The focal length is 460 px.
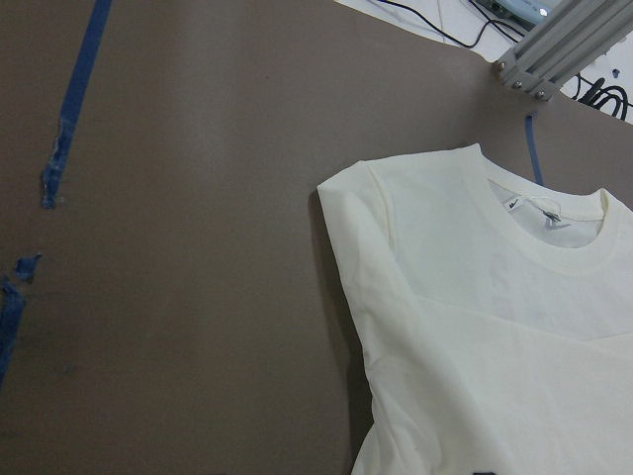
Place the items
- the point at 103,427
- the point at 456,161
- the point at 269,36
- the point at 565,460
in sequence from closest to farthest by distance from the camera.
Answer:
the point at 103,427
the point at 565,460
the point at 269,36
the point at 456,161

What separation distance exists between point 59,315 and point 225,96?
0.597 feet

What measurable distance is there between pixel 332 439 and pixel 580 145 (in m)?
0.425

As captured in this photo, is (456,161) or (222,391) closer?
(222,391)

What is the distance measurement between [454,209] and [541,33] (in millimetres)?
205

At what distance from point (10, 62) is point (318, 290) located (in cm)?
23.2

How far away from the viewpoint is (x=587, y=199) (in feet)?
1.528

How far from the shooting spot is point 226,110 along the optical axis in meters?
0.324

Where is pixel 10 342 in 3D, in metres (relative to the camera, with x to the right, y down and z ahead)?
(-0.146, 0.049, 0.219)

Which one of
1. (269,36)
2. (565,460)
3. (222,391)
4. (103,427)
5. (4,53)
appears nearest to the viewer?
(103,427)

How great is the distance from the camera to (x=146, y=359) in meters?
0.241

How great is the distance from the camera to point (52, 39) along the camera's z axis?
0.290 meters

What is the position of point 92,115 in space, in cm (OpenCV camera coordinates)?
(-13.7, -7.6, 28.1)

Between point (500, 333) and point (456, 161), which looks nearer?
point (500, 333)

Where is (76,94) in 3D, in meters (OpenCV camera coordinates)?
(-0.148, -0.090, 0.282)

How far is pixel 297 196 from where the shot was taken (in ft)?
1.057

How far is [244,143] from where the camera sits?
320mm

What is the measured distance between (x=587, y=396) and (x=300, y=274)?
247 mm

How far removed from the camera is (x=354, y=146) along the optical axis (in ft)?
1.190

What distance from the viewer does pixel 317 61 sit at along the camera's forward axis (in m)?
0.382

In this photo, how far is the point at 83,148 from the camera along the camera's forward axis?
0.271 m

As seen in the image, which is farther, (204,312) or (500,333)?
(500,333)

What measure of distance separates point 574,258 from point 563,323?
0.072 m
